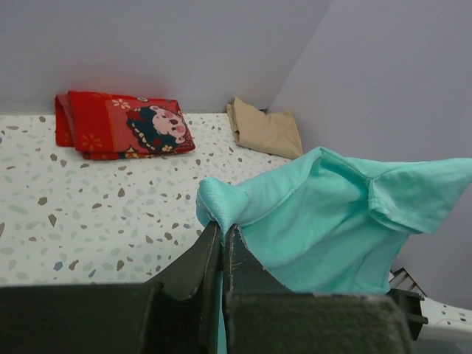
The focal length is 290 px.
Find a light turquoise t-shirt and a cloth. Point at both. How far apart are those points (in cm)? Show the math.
Light turquoise t-shirt: at (327, 219), depth ≈ 25.3 cm
Cloth: at (271, 133), depth ≈ 97.7 cm
Gap in the image plane ≈ 19.4 cm
Depth gap = 97.7 − 25.3 = 72.4 cm
Straight-line distance = √(gap in the image plane² + depth gap²) = √(19.4² + 72.4²) = 75.0 cm
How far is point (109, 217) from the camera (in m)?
0.562
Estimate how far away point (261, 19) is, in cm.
80.6
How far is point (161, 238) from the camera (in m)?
0.581
